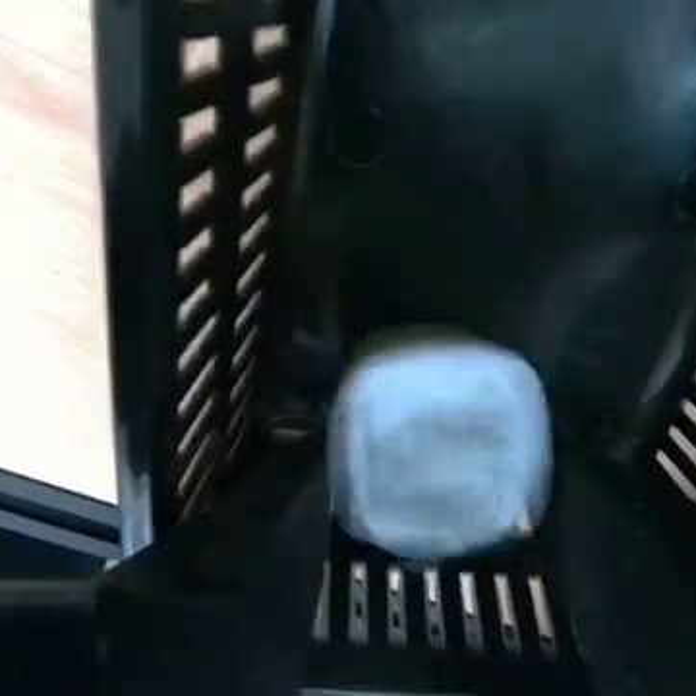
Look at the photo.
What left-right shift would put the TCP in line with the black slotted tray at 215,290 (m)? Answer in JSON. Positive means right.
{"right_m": -0.034}

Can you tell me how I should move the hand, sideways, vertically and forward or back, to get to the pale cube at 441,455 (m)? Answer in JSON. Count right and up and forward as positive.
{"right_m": 0.000, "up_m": 0.006, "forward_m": -0.010}

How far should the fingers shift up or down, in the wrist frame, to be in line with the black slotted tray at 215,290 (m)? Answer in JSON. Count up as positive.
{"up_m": 0.032}

